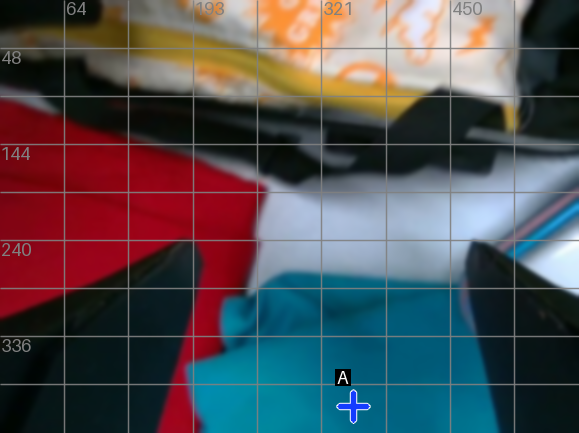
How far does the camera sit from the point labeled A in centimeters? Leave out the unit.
31.0
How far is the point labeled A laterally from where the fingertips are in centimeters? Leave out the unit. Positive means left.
-0.6
